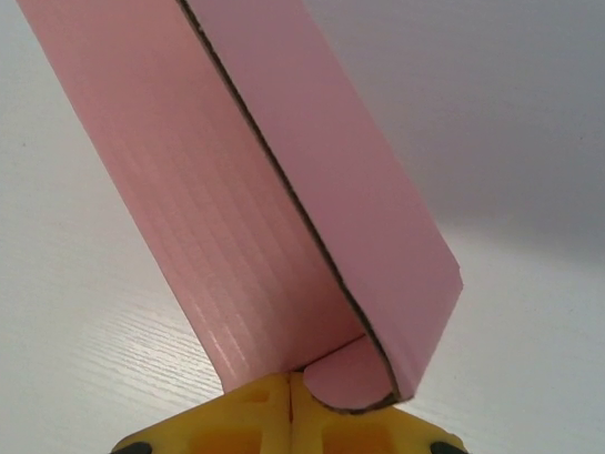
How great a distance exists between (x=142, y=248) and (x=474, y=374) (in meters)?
0.149

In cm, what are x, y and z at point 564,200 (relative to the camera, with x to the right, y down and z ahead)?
(9.9, -1.0, 16.6)

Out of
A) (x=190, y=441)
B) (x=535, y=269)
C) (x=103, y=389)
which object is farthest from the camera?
(x=103, y=389)

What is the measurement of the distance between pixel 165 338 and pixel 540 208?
6.46 inches

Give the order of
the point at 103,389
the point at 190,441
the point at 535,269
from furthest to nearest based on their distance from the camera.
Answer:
the point at 103,389, the point at 535,269, the point at 190,441

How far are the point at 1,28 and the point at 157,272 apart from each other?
0.142m

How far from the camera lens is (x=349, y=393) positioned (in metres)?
0.076

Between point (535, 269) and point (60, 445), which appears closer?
point (535, 269)

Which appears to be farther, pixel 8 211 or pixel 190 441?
pixel 8 211

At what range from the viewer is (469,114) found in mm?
171

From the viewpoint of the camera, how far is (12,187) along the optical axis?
0.667ft

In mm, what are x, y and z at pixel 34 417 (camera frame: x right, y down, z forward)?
(-132, 94, 208)

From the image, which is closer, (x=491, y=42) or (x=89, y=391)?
(x=491, y=42)

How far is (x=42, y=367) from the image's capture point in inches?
8.08

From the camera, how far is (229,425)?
7.0 centimetres

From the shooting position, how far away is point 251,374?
0.094 meters

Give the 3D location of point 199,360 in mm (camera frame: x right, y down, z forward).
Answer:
(-46, 59, 190)

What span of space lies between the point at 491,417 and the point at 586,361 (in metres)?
0.041

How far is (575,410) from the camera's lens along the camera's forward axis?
0.544 feet

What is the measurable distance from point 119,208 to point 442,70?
150 millimetres

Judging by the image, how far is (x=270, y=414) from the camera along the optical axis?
72 millimetres

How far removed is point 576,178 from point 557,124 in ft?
0.070

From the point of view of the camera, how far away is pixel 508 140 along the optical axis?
16.8cm
